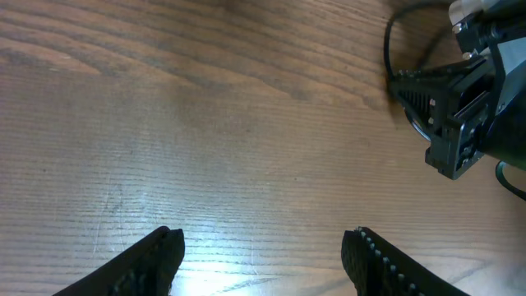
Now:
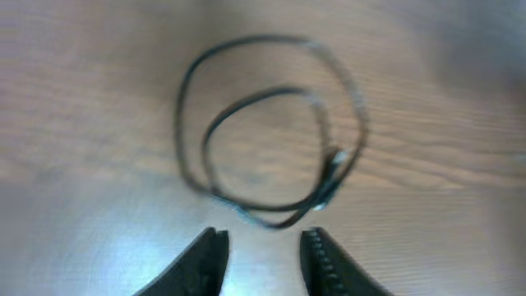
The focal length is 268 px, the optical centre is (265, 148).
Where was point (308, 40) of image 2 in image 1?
out of view
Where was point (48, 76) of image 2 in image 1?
out of view
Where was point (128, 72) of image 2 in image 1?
out of view
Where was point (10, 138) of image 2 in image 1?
[75, 34]
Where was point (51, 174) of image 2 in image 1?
[114, 74]
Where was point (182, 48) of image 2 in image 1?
out of view
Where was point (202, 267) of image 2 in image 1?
on the gripper
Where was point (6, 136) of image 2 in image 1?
[72, 32]
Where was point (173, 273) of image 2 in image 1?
on the gripper
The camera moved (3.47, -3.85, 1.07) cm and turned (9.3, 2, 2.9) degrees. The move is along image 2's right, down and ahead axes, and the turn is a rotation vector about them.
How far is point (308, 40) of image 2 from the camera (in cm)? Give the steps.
Same point in image 1: out of view, so can't triangulate
Depth by eye ≈ 28.0 cm
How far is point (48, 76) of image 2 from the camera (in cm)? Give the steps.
Same point in image 1: out of view, so can't triangulate
Depth by eye ≈ 20.7 cm
